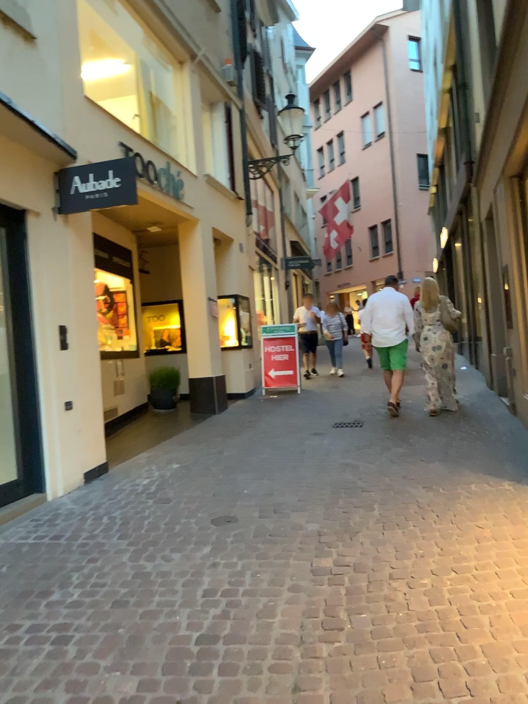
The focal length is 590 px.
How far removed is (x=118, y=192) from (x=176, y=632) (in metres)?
3.49

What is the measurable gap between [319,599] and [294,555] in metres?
0.52

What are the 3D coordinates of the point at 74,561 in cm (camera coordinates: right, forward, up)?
(-108, 337, -124)

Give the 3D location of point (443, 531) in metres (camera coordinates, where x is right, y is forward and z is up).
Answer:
(1.03, 3.38, -1.07)

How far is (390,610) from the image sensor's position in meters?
2.59

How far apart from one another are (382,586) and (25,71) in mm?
4316

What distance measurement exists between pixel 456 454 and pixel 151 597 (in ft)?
9.84

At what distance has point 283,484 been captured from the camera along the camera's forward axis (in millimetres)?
4590

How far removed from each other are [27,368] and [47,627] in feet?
7.90

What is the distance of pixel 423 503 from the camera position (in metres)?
3.87

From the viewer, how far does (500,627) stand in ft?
7.72

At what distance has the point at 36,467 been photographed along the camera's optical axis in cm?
457

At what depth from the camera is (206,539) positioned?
3594 mm

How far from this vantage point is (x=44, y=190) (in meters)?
4.91

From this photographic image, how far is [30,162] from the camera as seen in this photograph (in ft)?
15.3

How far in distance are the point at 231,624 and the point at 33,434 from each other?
8.61ft

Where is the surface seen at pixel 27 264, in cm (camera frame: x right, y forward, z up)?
(-187, 467, 64)

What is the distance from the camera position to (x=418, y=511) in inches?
147
